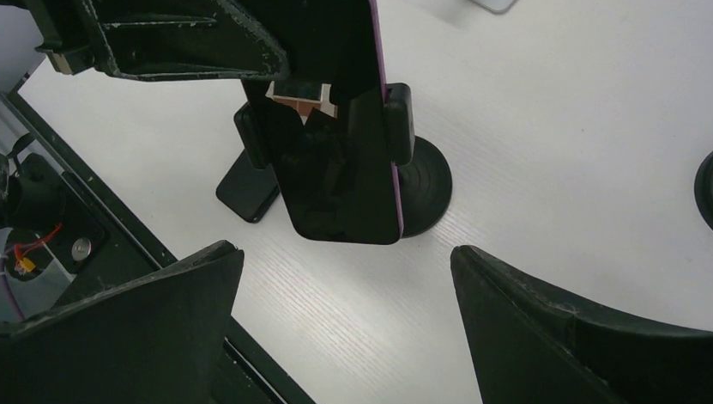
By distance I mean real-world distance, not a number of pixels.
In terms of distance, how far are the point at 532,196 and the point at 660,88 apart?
0.535 feet

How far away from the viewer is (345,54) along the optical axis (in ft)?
0.519

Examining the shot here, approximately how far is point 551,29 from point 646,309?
0.295 m

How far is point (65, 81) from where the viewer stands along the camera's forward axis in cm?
55.5

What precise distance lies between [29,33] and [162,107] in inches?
12.50

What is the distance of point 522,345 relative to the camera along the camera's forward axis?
0.089 meters

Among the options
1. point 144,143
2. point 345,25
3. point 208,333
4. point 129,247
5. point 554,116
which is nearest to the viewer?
point 208,333

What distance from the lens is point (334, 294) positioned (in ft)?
1.275

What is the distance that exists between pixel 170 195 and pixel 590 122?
0.484 meters

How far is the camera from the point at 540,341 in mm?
80

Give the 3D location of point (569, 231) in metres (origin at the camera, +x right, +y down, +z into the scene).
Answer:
(0.202, 0.028, 0.352)

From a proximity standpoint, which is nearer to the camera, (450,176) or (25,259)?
(450,176)

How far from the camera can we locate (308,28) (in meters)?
0.155

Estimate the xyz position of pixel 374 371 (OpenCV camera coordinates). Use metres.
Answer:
(0.018, 0.166, 0.362)

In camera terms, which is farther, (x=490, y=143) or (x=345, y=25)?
(x=490, y=143)

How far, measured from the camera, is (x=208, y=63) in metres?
0.168

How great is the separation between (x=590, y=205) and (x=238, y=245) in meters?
0.371

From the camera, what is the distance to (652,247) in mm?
334

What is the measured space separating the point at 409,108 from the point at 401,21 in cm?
32.1

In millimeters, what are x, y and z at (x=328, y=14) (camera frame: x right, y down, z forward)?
(-12, -76, 150)

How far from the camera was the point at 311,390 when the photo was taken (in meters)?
0.371

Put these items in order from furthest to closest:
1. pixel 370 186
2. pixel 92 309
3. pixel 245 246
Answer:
1. pixel 245 246
2. pixel 370 186
3. pixel 92 309

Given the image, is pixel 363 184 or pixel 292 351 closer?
pixel 363 184
